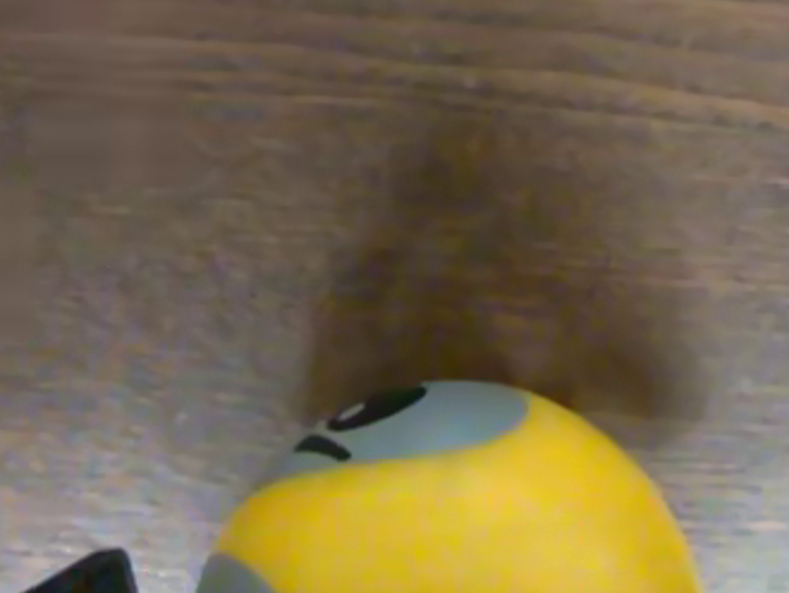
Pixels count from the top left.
What is the distance that the fingertips are from the yellow ball seen at (x=443, y=575)?
A: 4.8 centimeters
B: 1.4 centimeters
C: 2.6 centimeters
Answer:
C
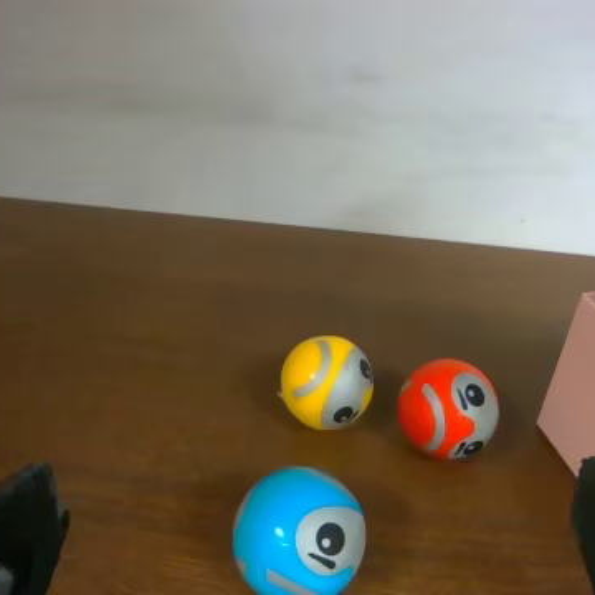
What is the distance that the fingertips are from the balls?
A: 14.2 centimeters
B: 29.7 centimeters
C: 62.1 centimeters
D: 129.7 centimeters
Answer:
A
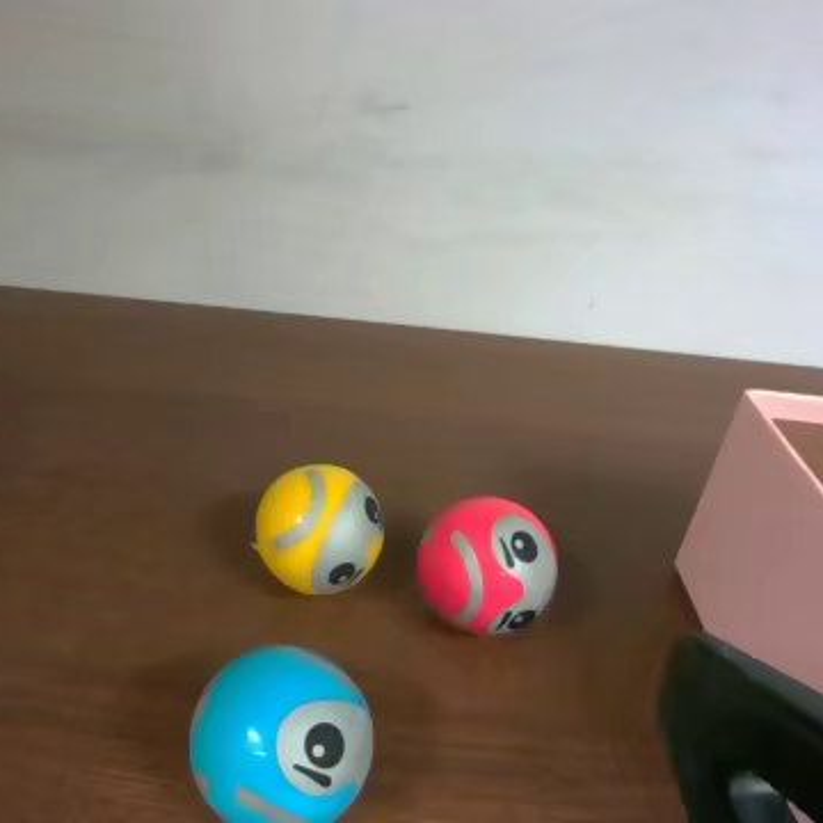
What is the distance that the fingertips are from the blue ball seen at (x=284, y=732)?
A: 1.3 centimeters
B: 6.3 centimeters
C: 2.9 centimeters
D: 13.9 centimeters
Answer:
D
